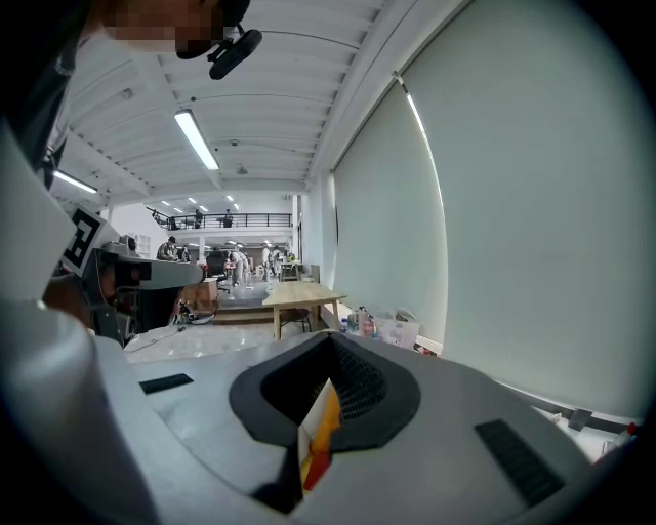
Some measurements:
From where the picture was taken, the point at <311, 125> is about 1.7m away.
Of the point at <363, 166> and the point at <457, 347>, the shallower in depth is the point at <457, 347>.
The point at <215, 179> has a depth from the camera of 2.5m.
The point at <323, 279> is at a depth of 2.4m.
